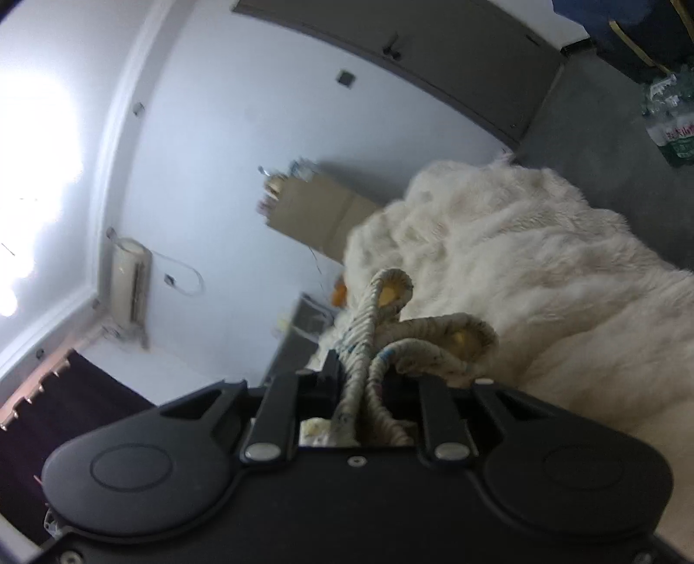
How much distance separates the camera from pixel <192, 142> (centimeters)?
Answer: About 195.5 cm.
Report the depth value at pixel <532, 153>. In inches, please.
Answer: Somewhere near 61.6 in.
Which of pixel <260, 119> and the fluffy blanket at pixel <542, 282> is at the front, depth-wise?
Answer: The nearer one is the fluffy blanket at pixel <542, 282>.
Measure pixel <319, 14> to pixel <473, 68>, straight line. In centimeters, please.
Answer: About 105.1 cm, straight-line.
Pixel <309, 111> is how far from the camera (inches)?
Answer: The depth is 72.5 in.
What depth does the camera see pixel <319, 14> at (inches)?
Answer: I'd estimate 60.0 in.
